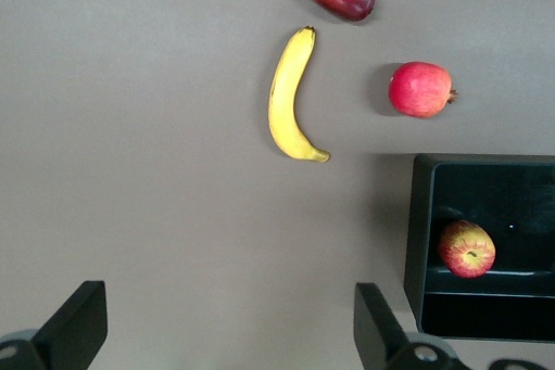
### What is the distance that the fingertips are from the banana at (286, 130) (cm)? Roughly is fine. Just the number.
44

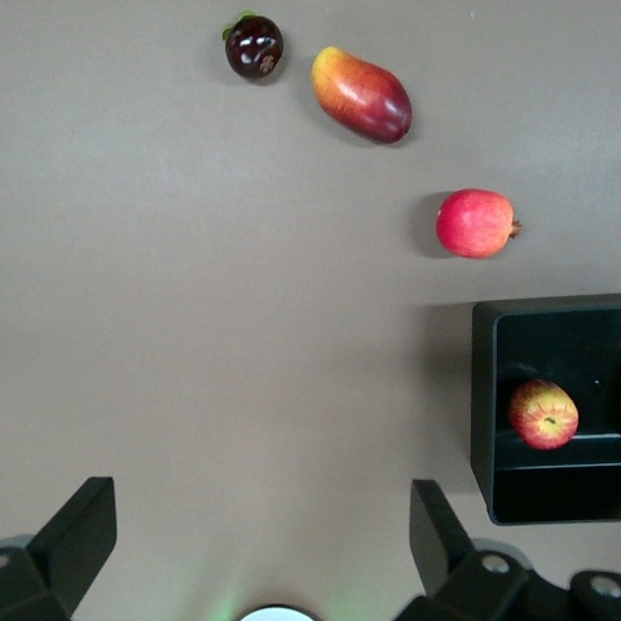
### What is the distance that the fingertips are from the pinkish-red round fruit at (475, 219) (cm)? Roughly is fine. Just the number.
43

